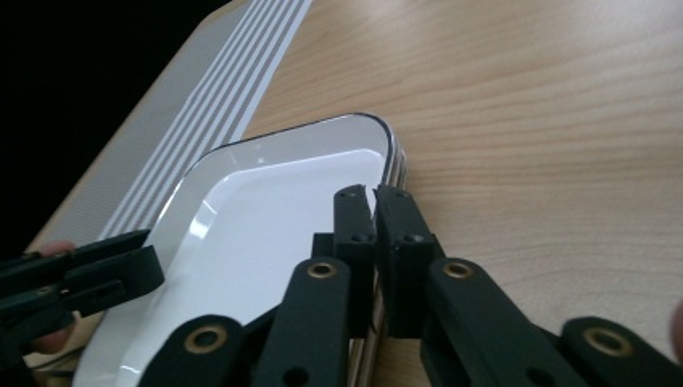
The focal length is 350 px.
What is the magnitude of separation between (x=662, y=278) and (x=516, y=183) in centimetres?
5.3

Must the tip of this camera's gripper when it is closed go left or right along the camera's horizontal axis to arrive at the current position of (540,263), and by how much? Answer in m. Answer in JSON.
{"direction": "right", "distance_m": 0.058}

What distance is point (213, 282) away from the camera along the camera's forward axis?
0.618 ft

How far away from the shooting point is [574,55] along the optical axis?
15.6 centimetres

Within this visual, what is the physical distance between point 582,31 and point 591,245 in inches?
4.29

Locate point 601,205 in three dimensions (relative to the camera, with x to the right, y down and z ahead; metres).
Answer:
(0.087, 0.004, 0.116)

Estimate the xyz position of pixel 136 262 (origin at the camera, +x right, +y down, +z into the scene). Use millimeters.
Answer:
(-104, 35, 176)

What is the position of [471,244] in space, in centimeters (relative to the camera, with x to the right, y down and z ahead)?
(5.0, 1.9, 13.3)

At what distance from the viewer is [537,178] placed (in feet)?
0.44

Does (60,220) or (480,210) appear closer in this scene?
(480,210)

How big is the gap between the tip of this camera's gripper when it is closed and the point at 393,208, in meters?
0.02

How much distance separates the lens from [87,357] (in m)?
0.17

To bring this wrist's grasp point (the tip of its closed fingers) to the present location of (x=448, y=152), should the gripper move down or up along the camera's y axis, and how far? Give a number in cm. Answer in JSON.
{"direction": "up", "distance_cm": 2.6}

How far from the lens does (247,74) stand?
0.36m

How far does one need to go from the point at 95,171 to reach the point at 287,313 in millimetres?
499

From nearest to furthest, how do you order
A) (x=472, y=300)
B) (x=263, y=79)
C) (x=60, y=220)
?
(x=472, y=300) < (x=263, y=79) < (x=60, y=220)

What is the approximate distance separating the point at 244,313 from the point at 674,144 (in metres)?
0.18

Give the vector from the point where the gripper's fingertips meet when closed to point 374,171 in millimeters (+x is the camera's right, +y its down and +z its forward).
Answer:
(8, -17, 60)

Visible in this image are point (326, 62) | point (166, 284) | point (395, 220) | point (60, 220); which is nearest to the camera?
point (395, 220)

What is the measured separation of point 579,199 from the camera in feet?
0.40

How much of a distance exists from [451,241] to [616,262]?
0.169 feet

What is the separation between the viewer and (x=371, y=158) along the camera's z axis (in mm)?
177

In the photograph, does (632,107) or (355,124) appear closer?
(632,107)

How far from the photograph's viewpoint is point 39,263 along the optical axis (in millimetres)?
188

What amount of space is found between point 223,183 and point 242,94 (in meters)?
0.14

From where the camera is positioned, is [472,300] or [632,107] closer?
[472,300]

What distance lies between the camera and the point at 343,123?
0.18m
